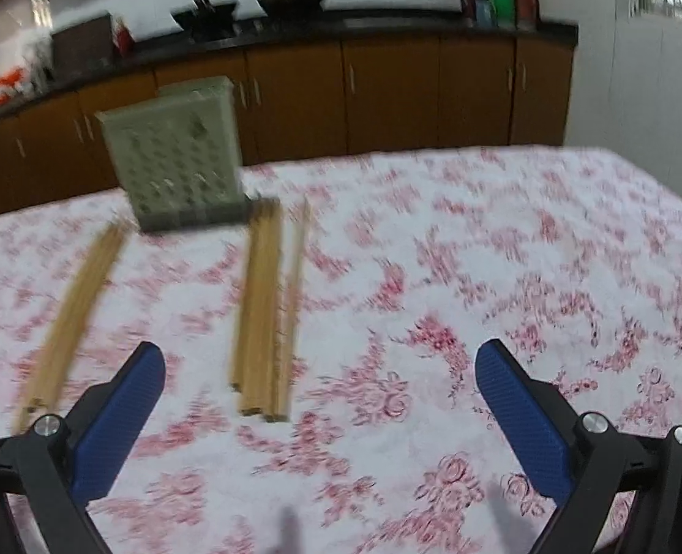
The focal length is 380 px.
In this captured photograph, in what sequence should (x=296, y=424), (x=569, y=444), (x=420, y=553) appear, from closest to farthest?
(x=569, y=444), (x=420, y=553), (x=296, y=424)

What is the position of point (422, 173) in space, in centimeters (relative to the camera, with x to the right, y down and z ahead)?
(10.8, -13.5, 47.7)

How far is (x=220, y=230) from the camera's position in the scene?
384 mm

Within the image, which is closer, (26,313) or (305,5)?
(26,313)

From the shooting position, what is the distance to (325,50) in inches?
50.33

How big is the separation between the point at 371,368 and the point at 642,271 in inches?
11.66

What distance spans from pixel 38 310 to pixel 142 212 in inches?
6.28

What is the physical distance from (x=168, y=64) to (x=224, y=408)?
146.6cm

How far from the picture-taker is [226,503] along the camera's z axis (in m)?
0.172

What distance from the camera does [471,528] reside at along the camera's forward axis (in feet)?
0.512

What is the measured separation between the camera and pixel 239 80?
1.299 meters

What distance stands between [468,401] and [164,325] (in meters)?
0.230

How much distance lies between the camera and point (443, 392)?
225 mm

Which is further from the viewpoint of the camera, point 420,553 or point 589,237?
point 589,237

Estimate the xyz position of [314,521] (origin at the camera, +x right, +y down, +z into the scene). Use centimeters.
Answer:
(-1.2, 12.8, 16.6)

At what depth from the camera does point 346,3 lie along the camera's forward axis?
159.7 cm

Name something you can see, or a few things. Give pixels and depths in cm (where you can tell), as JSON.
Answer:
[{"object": "holder", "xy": [173, 154], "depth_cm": 33.2}, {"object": "dark counter", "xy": [354, 19]}]

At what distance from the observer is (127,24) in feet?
4.714
